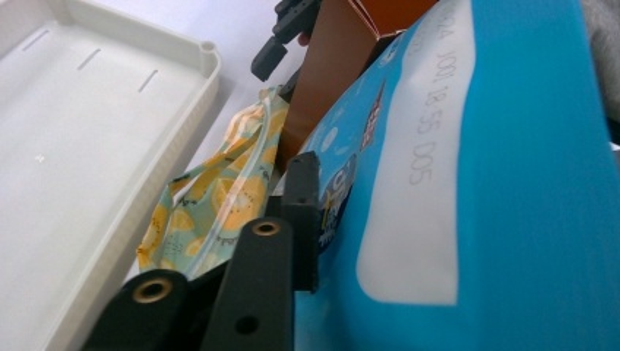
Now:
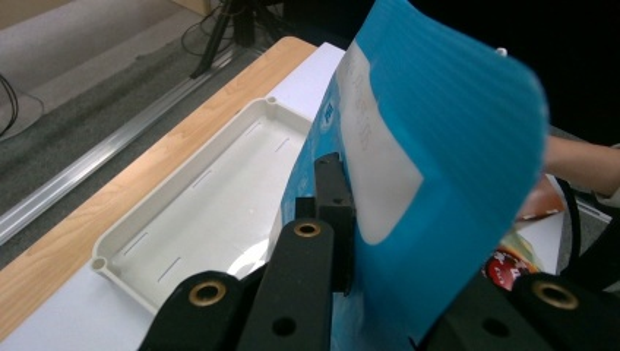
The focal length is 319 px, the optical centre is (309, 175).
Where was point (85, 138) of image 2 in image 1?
out of view
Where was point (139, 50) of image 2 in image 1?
out of view
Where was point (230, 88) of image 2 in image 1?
out of view
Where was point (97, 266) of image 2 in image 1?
out of view
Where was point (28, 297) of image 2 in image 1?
out of view
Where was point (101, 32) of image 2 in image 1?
out of view
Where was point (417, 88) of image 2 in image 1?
moved
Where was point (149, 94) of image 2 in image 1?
out of view
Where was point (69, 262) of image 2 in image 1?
out of view
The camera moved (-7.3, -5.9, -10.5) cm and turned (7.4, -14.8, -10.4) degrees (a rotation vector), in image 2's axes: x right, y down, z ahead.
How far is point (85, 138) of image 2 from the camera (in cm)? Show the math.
Same point in image 1: out of view, so can't triangulate
Estimated depth ≈ 129.4 cm
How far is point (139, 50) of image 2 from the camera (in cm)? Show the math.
Same point in image 1: out of view, so can't triangulate
Estimated depth ≈ 163.0 cm
